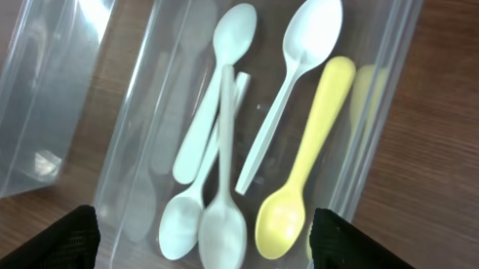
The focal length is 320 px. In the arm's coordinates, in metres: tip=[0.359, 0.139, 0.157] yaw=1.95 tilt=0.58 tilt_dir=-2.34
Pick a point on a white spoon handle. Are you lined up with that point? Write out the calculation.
White spoon handle: at (258, 151)
Going straight down, the gripper lands at: (258, 169)
Error right in the picture ~ 0.001 m
Error up in the picture ~ 0.015 m
Picture right, in the arm's axes = (cos(yaw), sin(yaw)) = (cos(1.95), sin(1.95)) = (-0.370, 0.929)
Picture up, in the arm's axes = (-sin(yaw), cos(yaw)) = (-0.929, -0.370)
Move = error right * picture right + error up * picture up = 0.001 * (-0.370, 0.929) + 0.015 * (-0.929, -0.370) = (-0.014, -0.005) m
New position = tip + move = (0.359, 0.139) + (-0.014, -0.005) = (0.345, 0.134) m
Distance to move = sqrt((-0.014)**2 + (-0.005)**2) = 0.015 m
Lined up (within 0.02 m)? 0.015 < 0.02, so yes
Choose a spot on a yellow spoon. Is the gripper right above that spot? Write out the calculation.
Yellow spoon: at (281, 212)
Going straight down, the gripper lands at: (258, 169)
Error right in the picture ~ 0.018 m
Error up in the picture ~ -0.030 m
Picture right, in the arm's axes = (cos(yaw), sin(yaw)) = (cos(1.95), sin(1.95)) = (-0.370, 0.929)
Picture up, in the arm's axes = (-sin(yaw), cos(yaw)) = (-0.929, -0.370)
Move = error right * picture right + error up * picture up = 0.018 * (-0.370, 0.929) + (-0.030) * (-0.929, -0.370) = (0.021, 0.028) m
New position = tip + move = (0.359, 0.139) + (0.021, 0.028) = (0.380, 0.167) m
Distance to move = sqrt(0.021**2 + 0.028**2) = 0.035 m
Lined up (within 0.02 m)? 0.035 >= 0.02, so no
